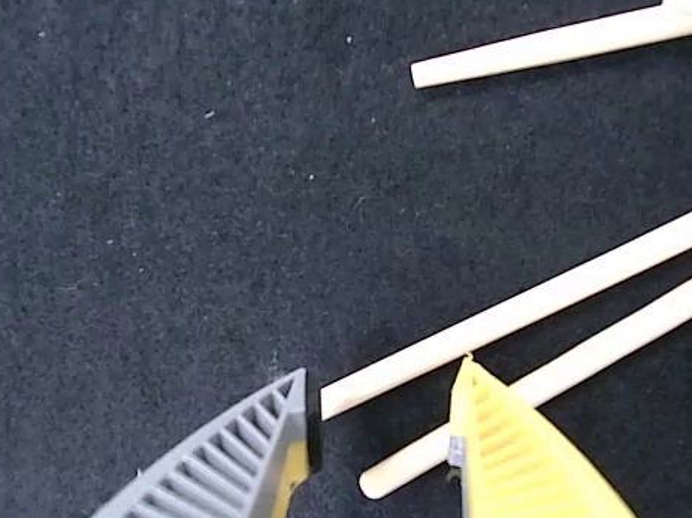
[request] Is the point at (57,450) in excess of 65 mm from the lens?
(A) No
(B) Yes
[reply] (B)
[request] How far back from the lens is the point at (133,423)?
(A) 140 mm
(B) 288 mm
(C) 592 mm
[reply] (A)
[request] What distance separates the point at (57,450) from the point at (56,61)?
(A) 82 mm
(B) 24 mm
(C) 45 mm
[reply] (A)
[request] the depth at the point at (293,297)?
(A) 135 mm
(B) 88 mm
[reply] (A)
